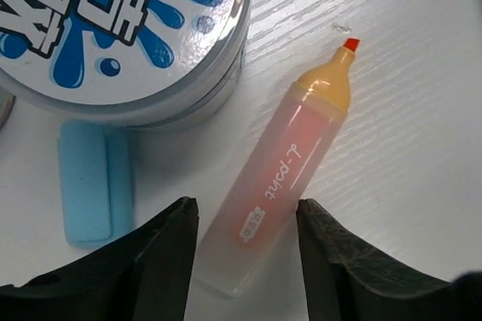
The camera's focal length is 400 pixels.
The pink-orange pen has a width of 23 mm.
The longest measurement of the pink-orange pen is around 107 mm.
